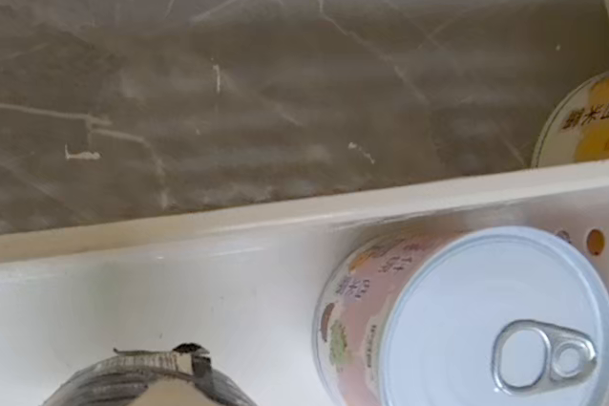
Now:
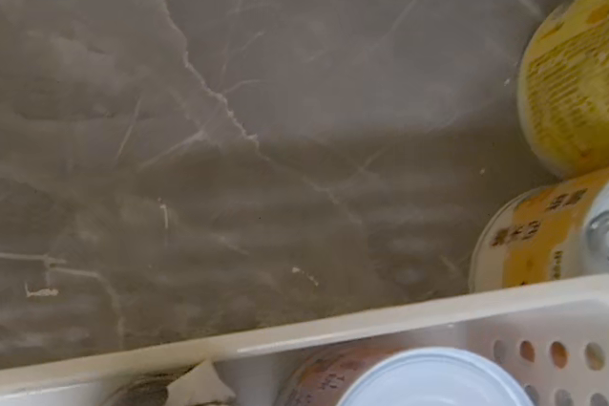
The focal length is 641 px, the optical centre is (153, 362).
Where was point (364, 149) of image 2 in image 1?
[435, 16]
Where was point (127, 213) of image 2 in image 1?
[178, 73]
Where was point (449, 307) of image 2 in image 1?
[543, 171]
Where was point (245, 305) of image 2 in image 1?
[298, 181]
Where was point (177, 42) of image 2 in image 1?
out of view
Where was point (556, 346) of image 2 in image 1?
out of view
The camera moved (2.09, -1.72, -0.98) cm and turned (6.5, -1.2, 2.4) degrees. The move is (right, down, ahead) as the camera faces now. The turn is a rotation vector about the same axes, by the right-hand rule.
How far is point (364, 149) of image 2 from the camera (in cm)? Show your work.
In image 1: (435, 16)
Lens distortion: small, but non-square pixels can throw off triangulation
Estimated depth ≈ 25.9 cm
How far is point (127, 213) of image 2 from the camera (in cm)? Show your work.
In image 1: (178, 73)
Lens distortion: small, but non-square pixels can throw off triangulation
Estimated depth ≈ 25.5 cm
